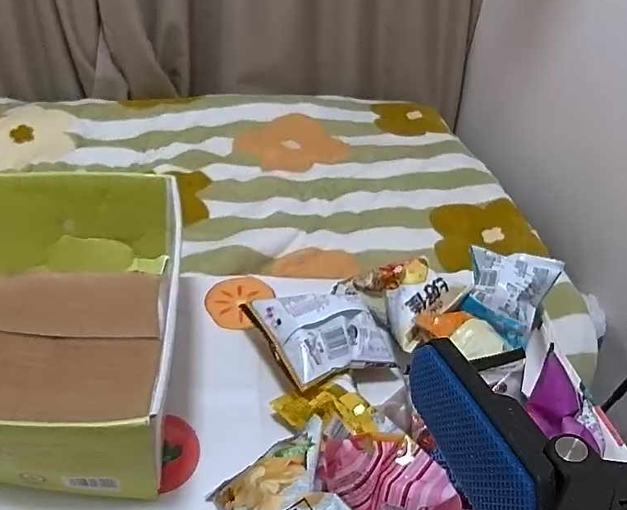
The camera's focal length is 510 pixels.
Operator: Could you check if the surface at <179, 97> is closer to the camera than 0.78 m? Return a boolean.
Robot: false
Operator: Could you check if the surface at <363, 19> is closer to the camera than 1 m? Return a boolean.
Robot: false
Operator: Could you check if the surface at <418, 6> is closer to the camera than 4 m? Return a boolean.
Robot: true
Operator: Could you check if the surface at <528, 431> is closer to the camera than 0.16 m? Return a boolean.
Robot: true
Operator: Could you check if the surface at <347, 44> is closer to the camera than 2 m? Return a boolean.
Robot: true
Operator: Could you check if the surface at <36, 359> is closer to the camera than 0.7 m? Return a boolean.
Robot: true
